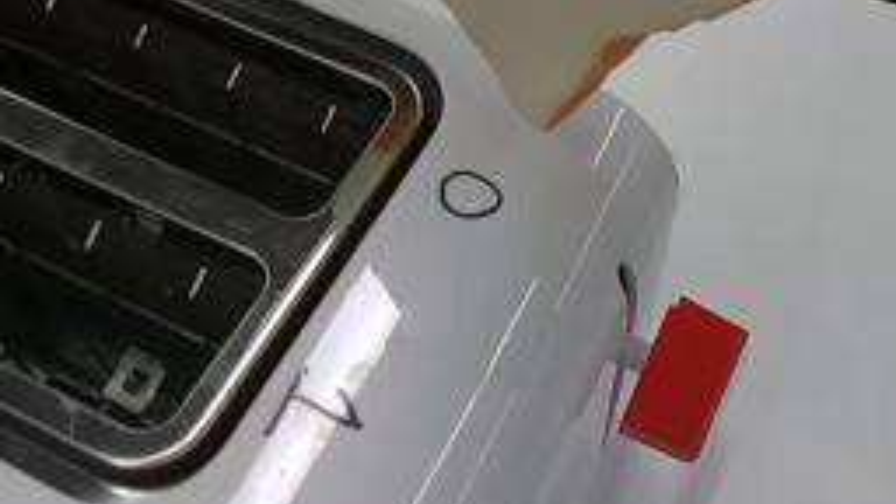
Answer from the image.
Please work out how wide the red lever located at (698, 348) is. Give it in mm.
Maybe 18 millimetres.
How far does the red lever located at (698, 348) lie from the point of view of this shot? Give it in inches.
Around 9.7 inches.
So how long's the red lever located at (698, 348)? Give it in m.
Maybe 0.033 metres.
